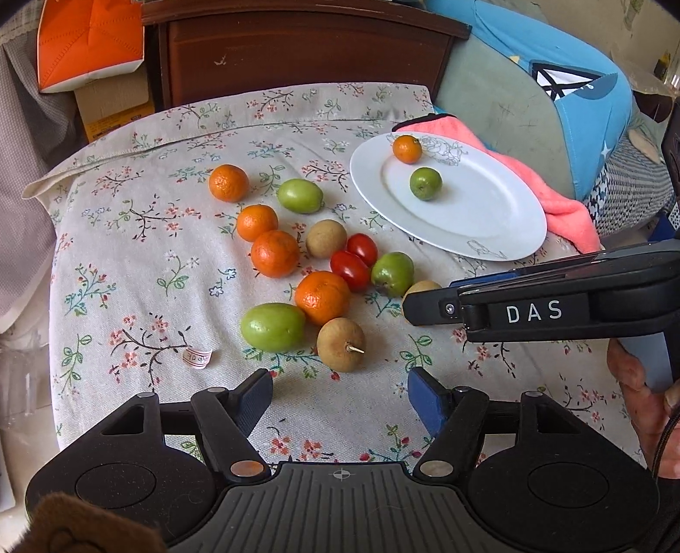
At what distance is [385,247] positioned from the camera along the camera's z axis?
243 mm

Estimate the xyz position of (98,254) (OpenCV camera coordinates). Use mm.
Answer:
(-189, -20, 201)

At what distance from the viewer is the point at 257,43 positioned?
1.044 ft

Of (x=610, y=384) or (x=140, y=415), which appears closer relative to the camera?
(x=140, y=415)

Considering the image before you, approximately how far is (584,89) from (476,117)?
0.208 m

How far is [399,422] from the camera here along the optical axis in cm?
16.1

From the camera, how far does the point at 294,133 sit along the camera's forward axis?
1.142ft

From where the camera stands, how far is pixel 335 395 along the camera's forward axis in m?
0.167

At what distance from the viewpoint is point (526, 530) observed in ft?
0.116

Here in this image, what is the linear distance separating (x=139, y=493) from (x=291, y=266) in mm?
167

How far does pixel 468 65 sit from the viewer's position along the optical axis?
43.9 centimetres

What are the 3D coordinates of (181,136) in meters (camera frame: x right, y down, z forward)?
(-0.182, -0.164, 0.317)

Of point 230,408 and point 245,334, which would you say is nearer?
point 230,408

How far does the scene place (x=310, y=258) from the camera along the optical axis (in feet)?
0.744

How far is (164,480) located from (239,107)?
390 millimetres

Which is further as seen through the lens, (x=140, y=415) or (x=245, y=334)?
(x=245, y=334)

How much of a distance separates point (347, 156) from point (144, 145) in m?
0.234
